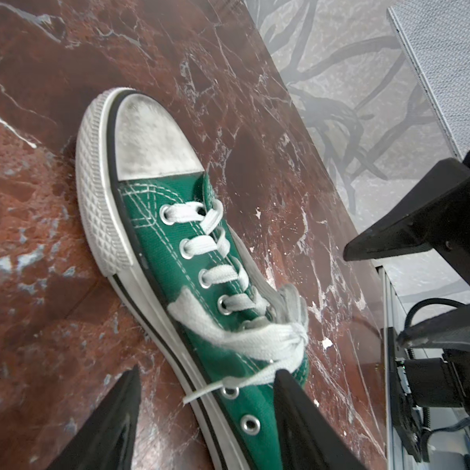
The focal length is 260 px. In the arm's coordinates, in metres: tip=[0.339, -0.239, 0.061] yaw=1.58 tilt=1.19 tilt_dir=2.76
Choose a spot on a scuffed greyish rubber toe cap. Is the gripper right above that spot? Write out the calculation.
Scuffed greyish rubber toe cap: pixel (154, 152)
Spot straight below the gripper: (129, 394)
Offset right in the image ~ -0.028 m (measured parallel to the ground, though from here the point appears right of the landing spot)
Offset up in the image ~ 0.095 m
Image right, in the arm's axes = (cos(yaw), sin(yaw)) = (cos(1.58), sin(1.58)) = (-0.009, 1.000)
Image up, in the arm's axes = (-sin(yaw), cos(yaw)) = (-1.000, -0.009)
Move = offset right * image right + offset up * image up = -0.028 * (-0.009, 1.000) + 0.095 * (-1.000, -0.009) = (-0.095, -0.029) m
New position = tip + move = (0.339, -0.239) + (-0.095, -0.029) = (0.244, -0.268) m
Distance to move = sqrt((-0.095)**2 + (-0.029)**2) = 0.099 m
Lined up (within 0.02 m)? 0.099 >= 0.02, so no
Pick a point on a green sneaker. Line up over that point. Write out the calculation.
Green sneaker: pixel (193, 276)
Spot straight below the gripper: (129, 394)
Offset right in the image ~ 0.005 m
Offset up in the image ~ 0.045 m
Image right, in the arm's axes = (cos(yaw), sin(yaw)) = (cos(1.58), sin(1.58)) = (-0.009, 1.000)
Image up, in the arm's axes = (-sin(yaw), cos(yaw)) = (-1.000, -0.009)
Move = offset right * image right + offset up * image up = 0.005 * (-0.009, 1.000) + 0.045 * (-1.000, -0.009) = (-0.045, 0.005) m
New position = tip + move = (0.339, -0.239) + (-0.045, 0.005) = (0.294, -0.234) m
Distance to move = sqrt((-0.045)**2 + 0.005**2) = 0.045 m
Lined up before the move (within 0.02 m)? 0.045 >= 0.02, so no
